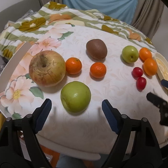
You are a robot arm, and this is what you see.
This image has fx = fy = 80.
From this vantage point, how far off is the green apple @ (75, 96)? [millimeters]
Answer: 111
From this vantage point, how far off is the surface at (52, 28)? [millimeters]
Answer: 256
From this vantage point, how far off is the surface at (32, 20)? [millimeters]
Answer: 540
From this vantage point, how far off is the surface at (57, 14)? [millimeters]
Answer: 571
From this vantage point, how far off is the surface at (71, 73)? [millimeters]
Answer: 164
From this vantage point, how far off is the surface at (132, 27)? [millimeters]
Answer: 799
